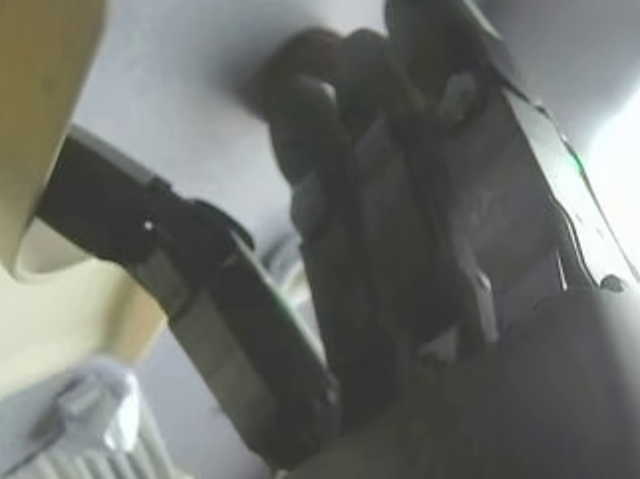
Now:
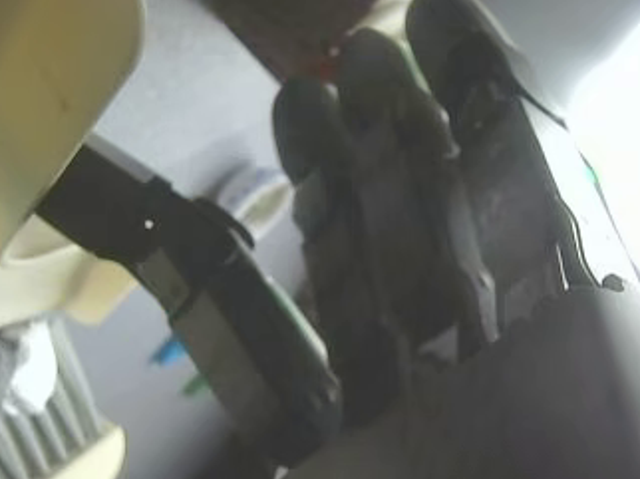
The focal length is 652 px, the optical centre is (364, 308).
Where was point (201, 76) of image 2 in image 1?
[249, 168]
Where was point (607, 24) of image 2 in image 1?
[615, 82]
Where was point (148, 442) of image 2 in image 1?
out of view
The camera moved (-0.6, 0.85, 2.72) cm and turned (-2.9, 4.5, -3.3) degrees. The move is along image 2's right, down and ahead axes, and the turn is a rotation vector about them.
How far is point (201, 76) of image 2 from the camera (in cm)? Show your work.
Same point in image 1: (249, 168)
Lens distortion: small
With the camera's turn undone = (249, 168) rotated by (2.9, -4.5, 3.3) degrees = (203, 122)
Disparity in y = 122 - 76 = 46 px
Pixels from centre = 122 - 308 = -186 px
Depth = (focal length × move down - pixels from centre × move ahead) / disparity = (652 × 0.85 - (-186) × 2.72) / 46 = (554.2 - (-505.92)) / 46 = 1060.12 / 46 = 23.0 cm
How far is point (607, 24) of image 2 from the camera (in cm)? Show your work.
Same point in image 1: (615, 82)
Lens distortion: small
With the camera's turn undone = (615, 82) rotated by (2.9, -4.5, 3.3) degrees = (575, 65)
Disparity in y = 65 - 24 = 41 px
Pixels from centre = 65 - 308 = -243 px
Depth = (focal length × move down - pixels from centre × move ahead) / disparity = (652 × 0.85 - (-243) × 2.72) / 41 = (554.2 - (-660.96)) / 41 = 1215.16 / 41 = 29.6 cm
